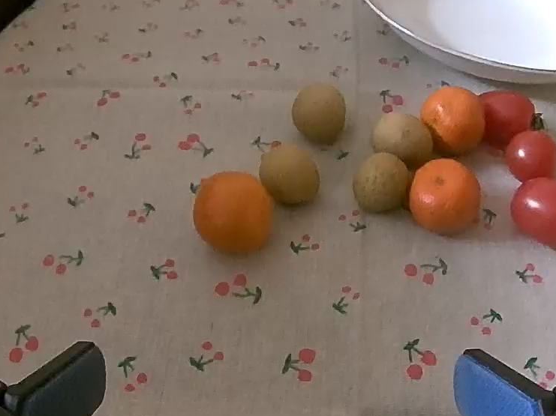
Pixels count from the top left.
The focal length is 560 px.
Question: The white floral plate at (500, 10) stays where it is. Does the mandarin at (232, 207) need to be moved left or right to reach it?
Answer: right

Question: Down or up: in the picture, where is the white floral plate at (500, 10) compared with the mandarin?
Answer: up

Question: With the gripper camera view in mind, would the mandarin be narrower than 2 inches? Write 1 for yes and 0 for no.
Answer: 1

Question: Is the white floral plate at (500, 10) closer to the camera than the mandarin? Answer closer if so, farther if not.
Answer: farther

